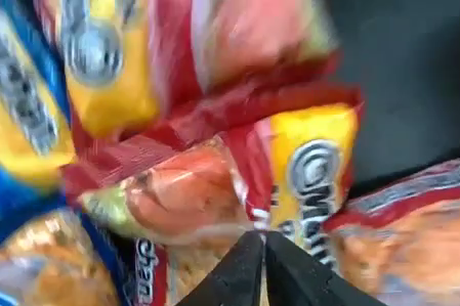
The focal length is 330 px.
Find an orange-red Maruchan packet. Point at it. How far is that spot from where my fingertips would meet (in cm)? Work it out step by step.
Where the fingertips would meet: pixel (263, 245), depth: about 11.0 cm
Orange-red Maruchan packet: pixel (184, 203), depth: about 11.2 cm
Forward = object depth - fingertip depth = 11.2 - 11.0 = 0.2 cm
Right of the fingertips: about -2.6 cm
Down from the fingertips: about -1.4 cm
Straight-line distance = sqrt(forward^2 + right^2 + down^2) = sqrt(0.2^2 + (-2.6)^2 + (-1.4)^2) = 3.0 cm
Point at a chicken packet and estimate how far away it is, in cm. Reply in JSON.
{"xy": [48, 270], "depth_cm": 13.9}
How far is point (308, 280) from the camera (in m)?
0.07
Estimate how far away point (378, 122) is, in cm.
16.1
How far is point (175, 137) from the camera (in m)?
0.13
